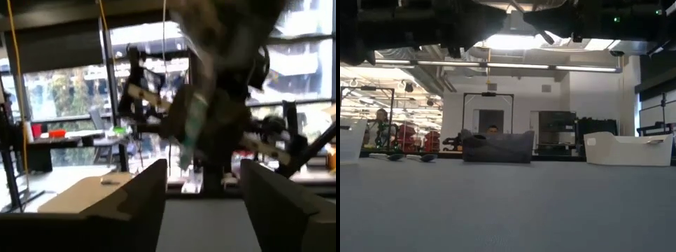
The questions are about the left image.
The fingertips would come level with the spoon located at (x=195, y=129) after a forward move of 8.3 centimetres.
